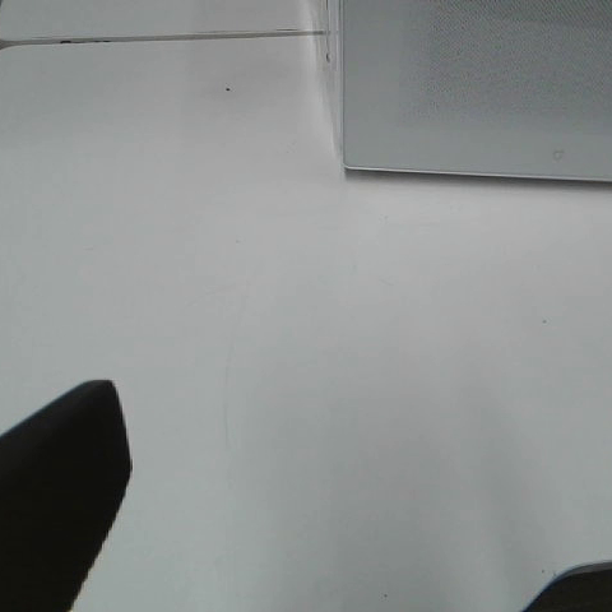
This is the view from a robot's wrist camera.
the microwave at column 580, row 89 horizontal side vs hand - right
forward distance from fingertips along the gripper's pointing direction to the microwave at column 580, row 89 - 0.413 m
